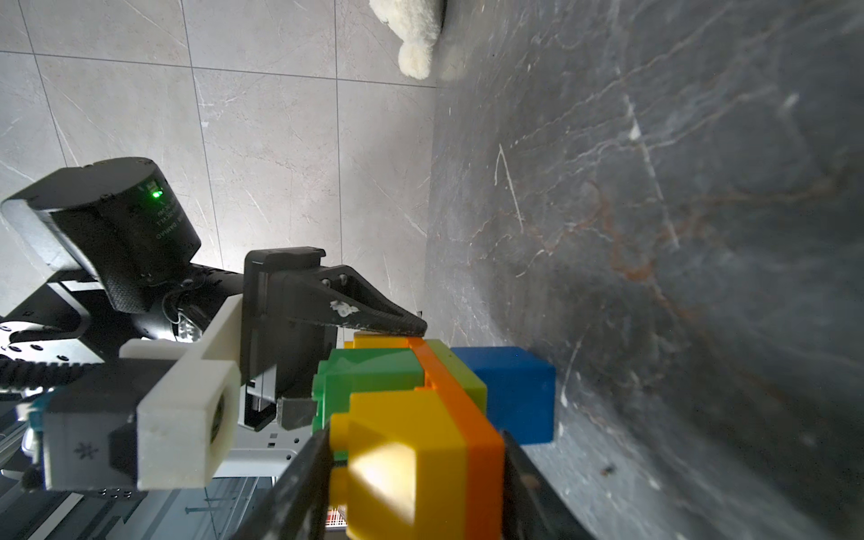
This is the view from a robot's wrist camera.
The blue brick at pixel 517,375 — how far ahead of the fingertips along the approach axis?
1.5 inches
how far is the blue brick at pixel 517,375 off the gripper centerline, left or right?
right: 1.7 inches
